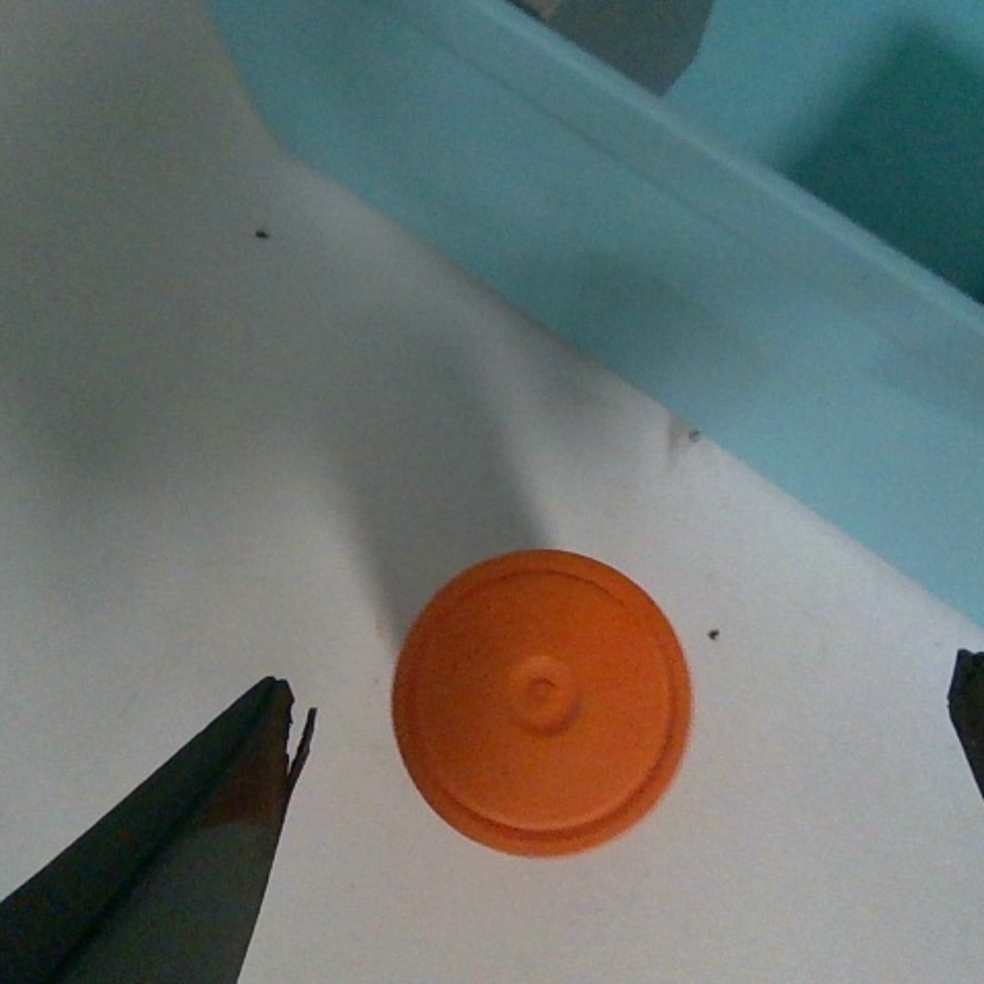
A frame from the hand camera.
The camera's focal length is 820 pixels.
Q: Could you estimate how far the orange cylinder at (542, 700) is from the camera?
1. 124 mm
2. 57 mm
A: 1. 124 mm
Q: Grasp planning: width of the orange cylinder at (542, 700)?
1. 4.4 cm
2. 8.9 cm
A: 1. 4.4 cm
